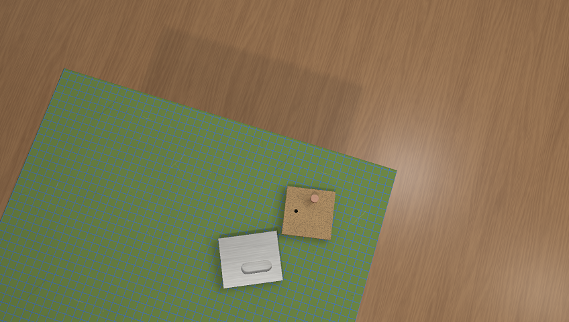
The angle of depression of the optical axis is 80 deg.
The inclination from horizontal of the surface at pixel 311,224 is 0 deg.
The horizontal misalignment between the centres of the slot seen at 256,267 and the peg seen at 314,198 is 13cm.
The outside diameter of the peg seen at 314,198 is 1cm.
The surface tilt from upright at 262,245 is 90 deg.
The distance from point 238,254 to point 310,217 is 11cm.
